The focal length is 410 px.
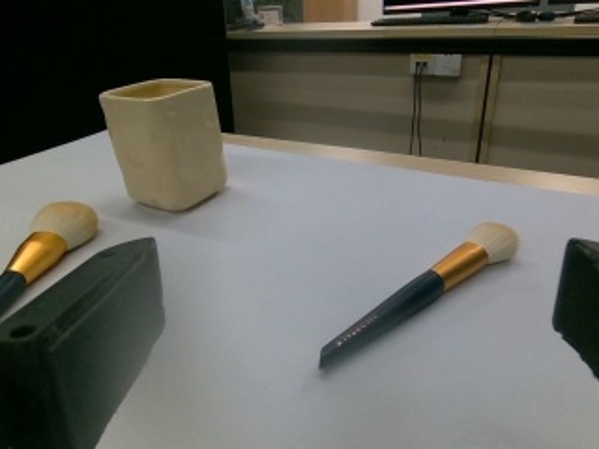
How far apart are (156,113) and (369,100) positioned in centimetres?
128.9

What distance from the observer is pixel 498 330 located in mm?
228

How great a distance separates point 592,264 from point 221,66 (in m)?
1.53

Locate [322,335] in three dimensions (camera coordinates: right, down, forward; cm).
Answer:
(1.4, 6.5, 23.8)

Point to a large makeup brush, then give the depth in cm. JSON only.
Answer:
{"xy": [14, 268], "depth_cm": 29.7}

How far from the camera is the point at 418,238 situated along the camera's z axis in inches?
12.66

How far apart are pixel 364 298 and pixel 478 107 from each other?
132.0 centimetres

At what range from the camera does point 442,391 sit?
19.7 cm

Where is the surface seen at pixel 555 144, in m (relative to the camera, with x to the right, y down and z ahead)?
(0.853, -0.266, 1.305)

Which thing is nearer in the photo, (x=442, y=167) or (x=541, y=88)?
(x=442, y=167)

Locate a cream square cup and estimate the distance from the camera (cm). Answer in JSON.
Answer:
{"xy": [165, 143], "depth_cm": 35.7}

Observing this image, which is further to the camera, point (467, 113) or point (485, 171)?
point (467, 113)

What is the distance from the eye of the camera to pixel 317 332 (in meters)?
0.24

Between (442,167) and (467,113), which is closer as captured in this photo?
(442,167)

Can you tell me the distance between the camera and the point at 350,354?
8.83 inches

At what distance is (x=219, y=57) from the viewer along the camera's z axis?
1.44 metres

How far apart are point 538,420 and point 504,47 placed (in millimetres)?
1126

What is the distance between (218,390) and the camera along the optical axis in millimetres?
211

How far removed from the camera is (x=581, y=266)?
0.254ft
